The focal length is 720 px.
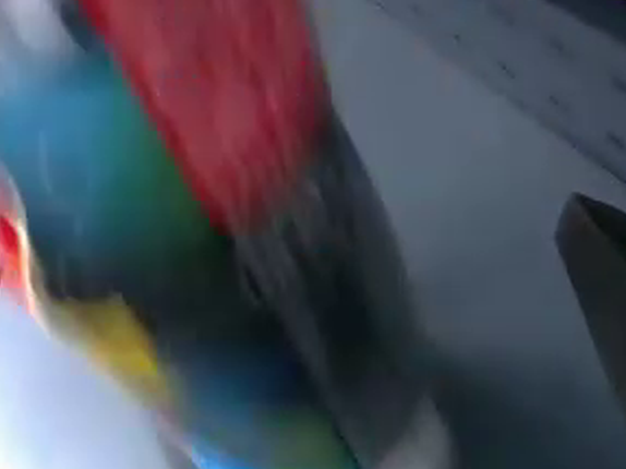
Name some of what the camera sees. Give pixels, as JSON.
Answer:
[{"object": "blurred can", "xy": [182, 179]}]

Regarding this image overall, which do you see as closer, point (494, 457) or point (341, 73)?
point (494, 457)

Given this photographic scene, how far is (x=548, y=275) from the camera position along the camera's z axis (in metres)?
0.23

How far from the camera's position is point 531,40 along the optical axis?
0.24m

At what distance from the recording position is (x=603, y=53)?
8.64 inches

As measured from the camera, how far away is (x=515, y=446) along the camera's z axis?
202 mm

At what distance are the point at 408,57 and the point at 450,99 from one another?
1.19 inches

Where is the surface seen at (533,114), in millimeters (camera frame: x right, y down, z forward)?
(77, -43, 266)

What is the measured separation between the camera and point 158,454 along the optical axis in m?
0.22

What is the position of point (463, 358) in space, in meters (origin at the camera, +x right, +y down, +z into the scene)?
(0.044, 0.037, 0.219)

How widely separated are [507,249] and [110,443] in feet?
0.47

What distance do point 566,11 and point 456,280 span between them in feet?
0.28

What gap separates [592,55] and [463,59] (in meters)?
0.07

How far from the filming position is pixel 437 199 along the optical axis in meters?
0.25

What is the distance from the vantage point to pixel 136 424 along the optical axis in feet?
0.74

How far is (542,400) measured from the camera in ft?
0.68
